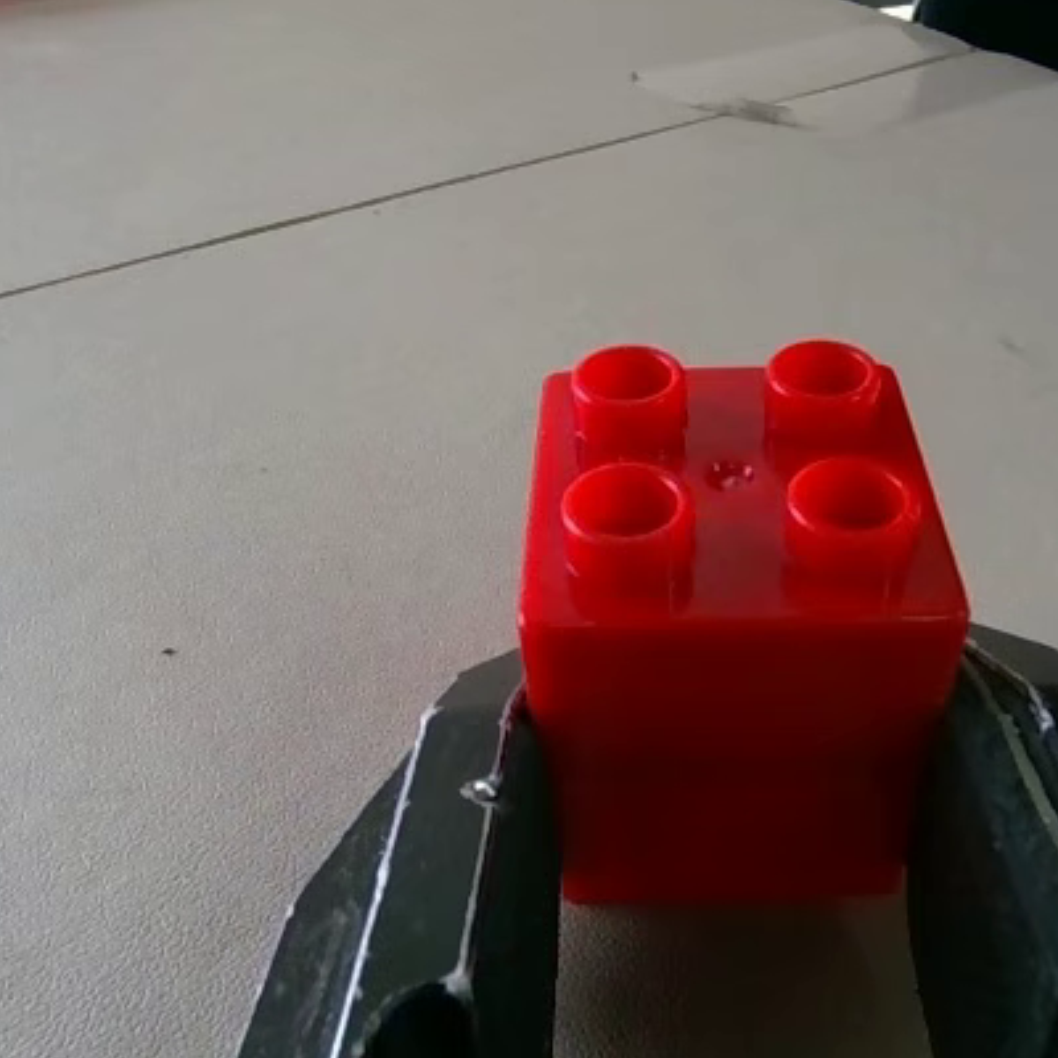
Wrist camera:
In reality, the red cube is 2.9 centimeters wide.
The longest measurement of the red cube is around 4.5 centimeters.
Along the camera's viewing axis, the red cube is 6.9 centimeters out.
